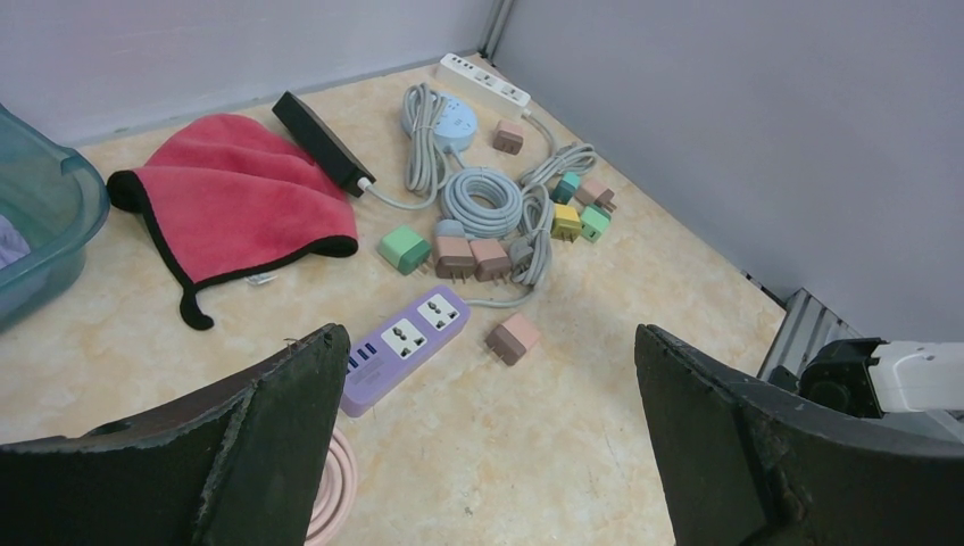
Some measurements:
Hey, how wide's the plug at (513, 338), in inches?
2.0 in
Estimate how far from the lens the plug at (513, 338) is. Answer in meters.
0.520 m
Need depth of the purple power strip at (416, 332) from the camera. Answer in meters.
0.478 m
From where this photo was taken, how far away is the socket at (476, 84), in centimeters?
80.6 cm
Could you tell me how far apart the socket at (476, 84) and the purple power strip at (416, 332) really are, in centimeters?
49.5 cm
